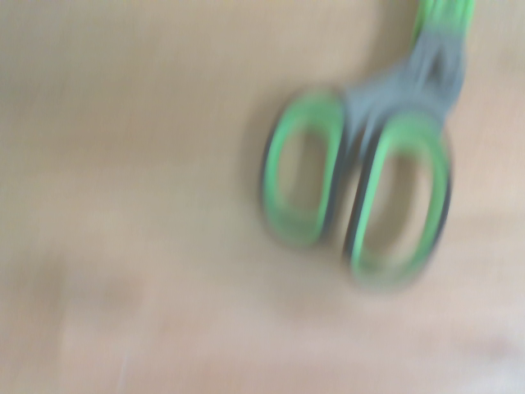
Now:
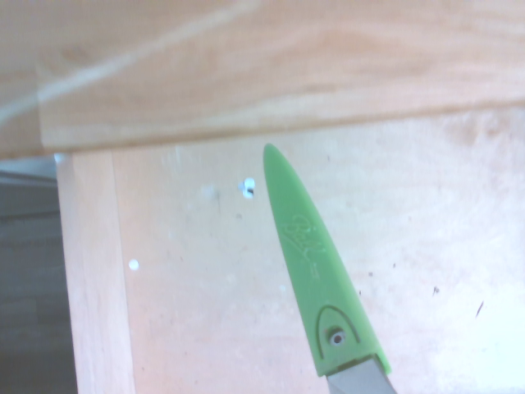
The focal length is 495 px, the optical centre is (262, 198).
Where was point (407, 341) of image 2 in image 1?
out of view
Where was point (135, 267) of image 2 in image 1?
out of view
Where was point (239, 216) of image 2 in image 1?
out of view
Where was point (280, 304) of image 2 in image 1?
out of view
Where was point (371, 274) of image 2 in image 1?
out of view
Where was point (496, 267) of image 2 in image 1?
out of view
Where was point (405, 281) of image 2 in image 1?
out of view
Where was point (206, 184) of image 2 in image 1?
out of view
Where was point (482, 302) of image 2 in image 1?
out of view
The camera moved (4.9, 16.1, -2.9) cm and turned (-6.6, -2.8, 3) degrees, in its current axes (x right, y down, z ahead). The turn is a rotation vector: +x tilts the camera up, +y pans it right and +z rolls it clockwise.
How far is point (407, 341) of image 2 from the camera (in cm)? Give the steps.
In image 1: out of view, so can't triangulate
Estimated depth ≈ 42.2 cm
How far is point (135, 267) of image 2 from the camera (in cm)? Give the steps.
In image 1: out of view, so can't triangulate
Estimated depth ≈ 42.2 cm
